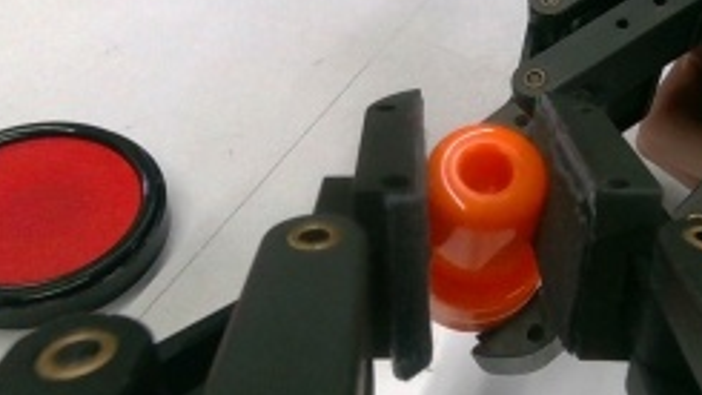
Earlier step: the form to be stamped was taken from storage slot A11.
Prompt: depth of the orange stamp at (485, 221)
I need it in mm.
Response: 91

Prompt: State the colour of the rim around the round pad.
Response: Black

Prompt: what is distance of the spot at (677, 38) to the camera
I need it in mm.
Response: 135

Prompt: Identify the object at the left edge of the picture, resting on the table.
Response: It is a round red pad in a black case, which looks like an ink pad.

Prompt: Let me know the depth of the spot at (187, 247). I need it in mm.
Response: 202

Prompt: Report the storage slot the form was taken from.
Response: The form was taken from storage slot A11.

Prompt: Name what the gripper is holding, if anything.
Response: A shiny orange stamp-like object

Prompt: Can you measure the orange stamp at (485, 221) to the spot at (32, 227) in mm?
Response: 147

